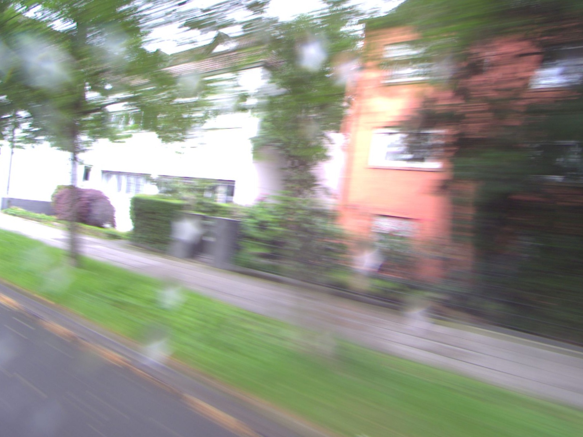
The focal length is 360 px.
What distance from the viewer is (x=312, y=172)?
17.9 meters

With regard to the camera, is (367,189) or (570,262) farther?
(367,189)

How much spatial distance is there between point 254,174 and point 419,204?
8.03 m

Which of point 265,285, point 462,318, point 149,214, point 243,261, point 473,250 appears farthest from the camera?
point 149,214

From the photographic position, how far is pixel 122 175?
2367cm

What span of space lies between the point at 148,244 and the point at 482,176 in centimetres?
1005

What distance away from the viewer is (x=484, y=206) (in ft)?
21.2

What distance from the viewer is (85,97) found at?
705 centimetres

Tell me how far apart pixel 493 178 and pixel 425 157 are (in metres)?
2.12

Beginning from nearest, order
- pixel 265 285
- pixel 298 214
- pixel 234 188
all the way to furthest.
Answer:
pixel 298 214, pixel 265 285, pixel 234 188

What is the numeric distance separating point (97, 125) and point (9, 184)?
18342 millimetres

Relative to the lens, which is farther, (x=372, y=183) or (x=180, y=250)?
(x=372, y=183)

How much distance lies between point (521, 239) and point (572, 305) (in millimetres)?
1214

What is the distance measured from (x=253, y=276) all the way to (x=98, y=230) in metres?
8.65

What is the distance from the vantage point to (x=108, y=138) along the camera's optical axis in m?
8.45

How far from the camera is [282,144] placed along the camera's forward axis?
3771mm

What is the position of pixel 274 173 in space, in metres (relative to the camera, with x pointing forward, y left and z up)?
(18.01, 0.83, 2.17)

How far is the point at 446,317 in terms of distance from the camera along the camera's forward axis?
280 inches

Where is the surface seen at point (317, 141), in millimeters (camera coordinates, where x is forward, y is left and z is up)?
(5558, -394, 1140)

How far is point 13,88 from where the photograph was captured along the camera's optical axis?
756 centimetres

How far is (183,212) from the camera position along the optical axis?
1102cm

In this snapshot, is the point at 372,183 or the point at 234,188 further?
the point at 234,188

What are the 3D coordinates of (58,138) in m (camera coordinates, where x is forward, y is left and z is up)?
(9.25, 5.88, 1.94)
